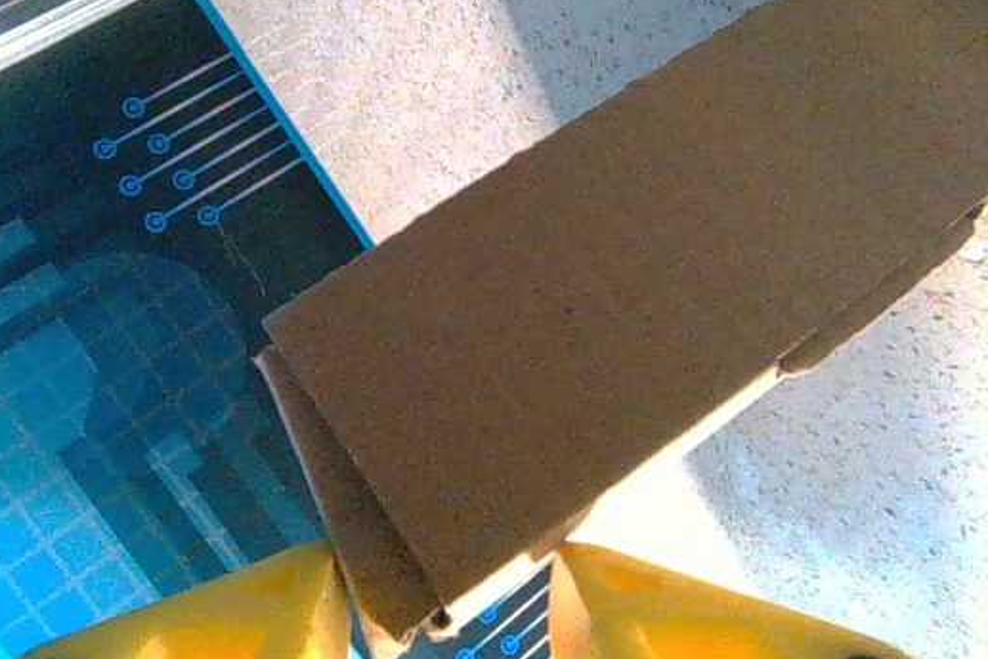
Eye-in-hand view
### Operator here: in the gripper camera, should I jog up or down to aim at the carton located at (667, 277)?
up

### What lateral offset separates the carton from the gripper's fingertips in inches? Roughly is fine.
1 inch to the right

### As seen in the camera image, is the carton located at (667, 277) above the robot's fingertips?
yes

